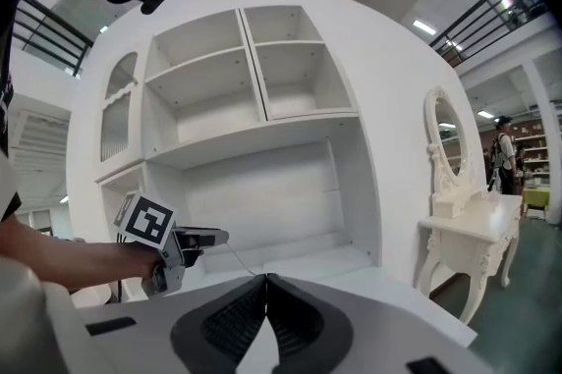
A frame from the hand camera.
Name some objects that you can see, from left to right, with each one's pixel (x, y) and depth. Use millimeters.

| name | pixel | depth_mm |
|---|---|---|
| white shelf cabinet | [207, 96] | 579 |
| white shelf cabinet | [290, 187] | 642 |
| white shelf cabinet | [296, 78] | 561 |

